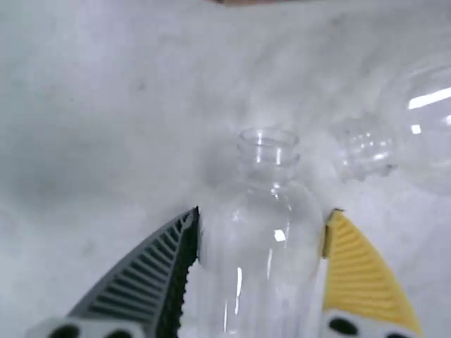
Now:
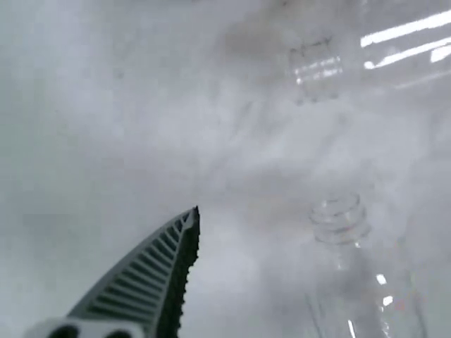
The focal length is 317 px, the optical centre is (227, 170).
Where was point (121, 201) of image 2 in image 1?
[128, 201]
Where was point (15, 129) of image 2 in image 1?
[15, 115]
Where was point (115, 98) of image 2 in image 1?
[129, 94]
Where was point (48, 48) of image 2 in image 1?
[55, 28]
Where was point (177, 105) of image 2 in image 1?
[198, 110]
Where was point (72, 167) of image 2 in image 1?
[77, 162]
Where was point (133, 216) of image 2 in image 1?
[140, 216]
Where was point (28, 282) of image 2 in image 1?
[27, 266]
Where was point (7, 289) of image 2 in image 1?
[4, 270]
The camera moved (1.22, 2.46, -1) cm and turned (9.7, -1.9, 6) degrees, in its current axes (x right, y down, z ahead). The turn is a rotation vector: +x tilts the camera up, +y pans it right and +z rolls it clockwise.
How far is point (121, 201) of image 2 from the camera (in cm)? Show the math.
In image 1: (128, 201)
Lens distortion: small
Corrected for the turn = (128, 201) rotated by (-9.7, 1.9, -6) degrees = (143, 266)
Parallax in y = 266 - 201 = 65 px
Pixels from centre = 266 - 170 = 96 px
Depth = (focal length * move down - pixels from centre * move ahead) / parallax = (317 * 2.46 - 96 * (-1)) / 65 = (779.82 - (-96)) / 65 = 875.82 / 65 = 13.5 cm
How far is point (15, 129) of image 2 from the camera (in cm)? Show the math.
In image 1: (15, 115)
Lens distortion: small
Corrected for the turn = (15, 115) rotated by (-9.7, 1.9, -6) degrees = (30, 191)
Parallax in y = 191 - 129 = 62 px
Pixels from centre = 191 - 170 = 21 px
Depth = (focal length * move down - pixels from centre * move ahead) / parallax = (317 * 2.46 - 21 * (-1)) / 62 = (779.82 - (-21)) / 62 = 800.82 / 62 = 12.9 cm
